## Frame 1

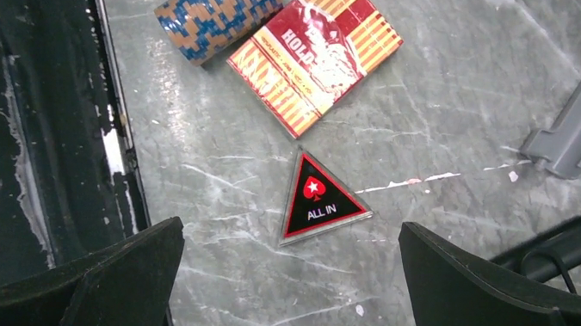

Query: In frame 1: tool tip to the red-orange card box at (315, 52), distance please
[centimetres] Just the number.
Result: 12.9
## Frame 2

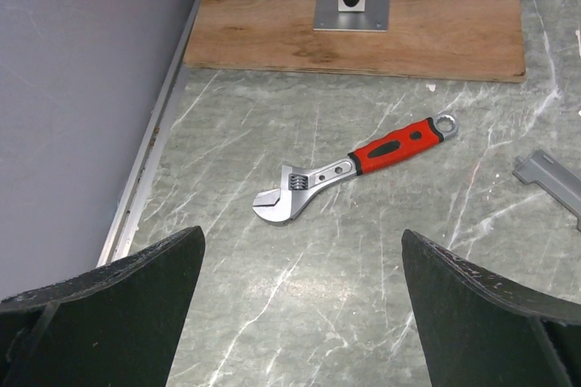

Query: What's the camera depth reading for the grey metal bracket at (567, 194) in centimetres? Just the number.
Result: 36.8
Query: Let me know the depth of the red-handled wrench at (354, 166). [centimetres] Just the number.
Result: 39.7
